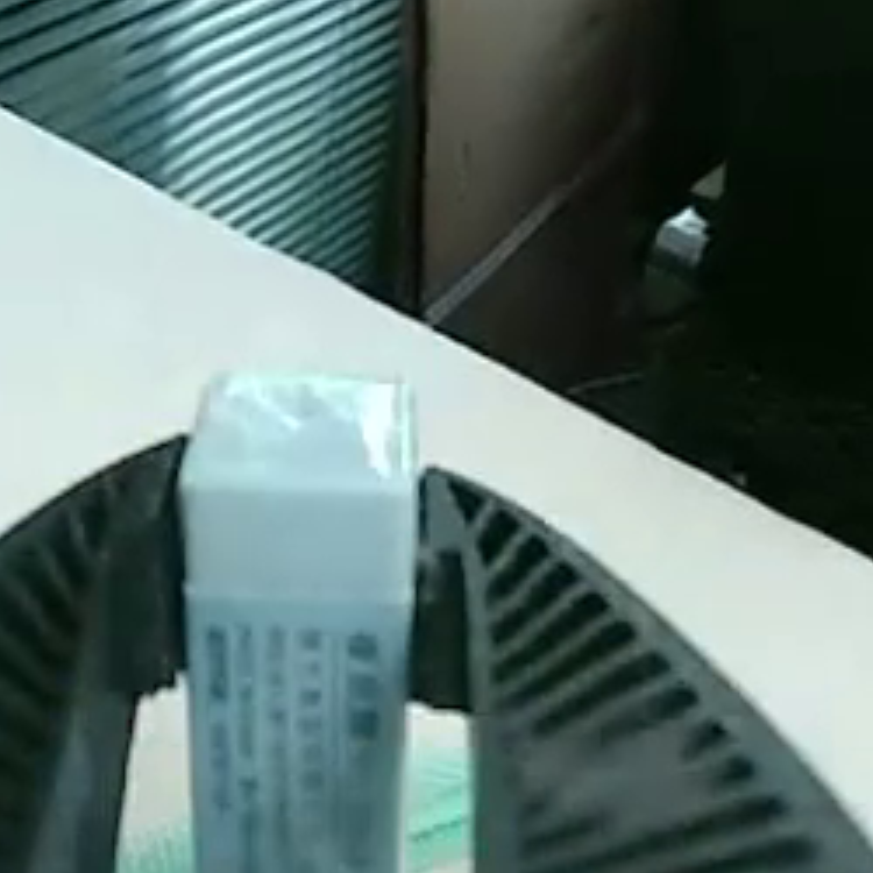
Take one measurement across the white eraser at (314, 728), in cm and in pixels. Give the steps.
True span ≈ 1.7 cm
Opposite edges: (190, 728), (406, 728)
Apparent span = 406 − 190 = 216 px
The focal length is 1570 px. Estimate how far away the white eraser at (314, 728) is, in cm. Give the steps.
Distance from the camera = focal length × true span / apparent span = 1570 × 1.7 / 216 = 12.4 cm
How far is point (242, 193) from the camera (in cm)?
124.8
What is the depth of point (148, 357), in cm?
55.1
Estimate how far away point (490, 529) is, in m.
0.12
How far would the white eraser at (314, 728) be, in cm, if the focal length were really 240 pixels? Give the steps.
Distance from the camera = focal length × true span / apparent span = 240 × 1.7 / 216 = 1.9 cm
